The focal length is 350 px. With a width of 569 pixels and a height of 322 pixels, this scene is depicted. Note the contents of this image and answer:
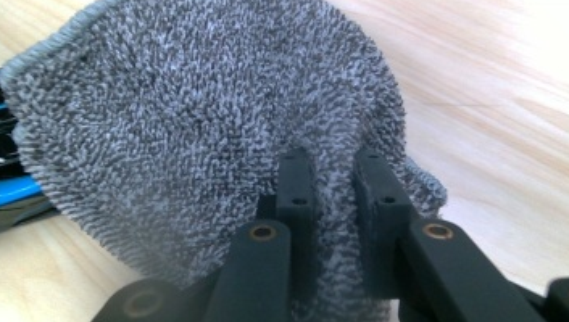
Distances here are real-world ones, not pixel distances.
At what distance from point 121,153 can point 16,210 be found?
0.212 feet

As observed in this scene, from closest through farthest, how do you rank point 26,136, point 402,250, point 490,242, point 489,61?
point 402,250, point 26,136, point 490,242, point 489,61

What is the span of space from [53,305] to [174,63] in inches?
4.12

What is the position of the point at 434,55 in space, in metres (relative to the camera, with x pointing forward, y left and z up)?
(0.153, -0.067, 0.047)

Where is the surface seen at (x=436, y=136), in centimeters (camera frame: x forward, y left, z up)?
(14.1, -6.2, 1.0)

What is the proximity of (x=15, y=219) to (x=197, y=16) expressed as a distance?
0.107 metres

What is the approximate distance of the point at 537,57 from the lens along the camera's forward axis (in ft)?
0.483

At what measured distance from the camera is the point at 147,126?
4.28 inches

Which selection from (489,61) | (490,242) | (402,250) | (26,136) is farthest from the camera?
(489,61)

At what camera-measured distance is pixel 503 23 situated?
0.505 feet

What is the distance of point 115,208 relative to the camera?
9.9cm

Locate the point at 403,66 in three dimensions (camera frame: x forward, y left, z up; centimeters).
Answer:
(15.3, -5.3, 4.2)

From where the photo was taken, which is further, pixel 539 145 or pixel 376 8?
pixel 376 8

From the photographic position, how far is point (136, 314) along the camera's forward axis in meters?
0.055

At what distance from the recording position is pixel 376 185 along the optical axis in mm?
78

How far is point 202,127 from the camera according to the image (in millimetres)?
108

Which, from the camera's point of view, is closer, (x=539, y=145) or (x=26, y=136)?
(x=26, y=136)

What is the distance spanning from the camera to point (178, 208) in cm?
9.9

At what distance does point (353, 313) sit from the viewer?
0.259 feet

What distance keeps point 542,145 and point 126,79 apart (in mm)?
155

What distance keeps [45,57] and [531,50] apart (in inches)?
7.22

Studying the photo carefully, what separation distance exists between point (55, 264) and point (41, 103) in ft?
0.246

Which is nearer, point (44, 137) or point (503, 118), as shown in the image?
point (44, 137)
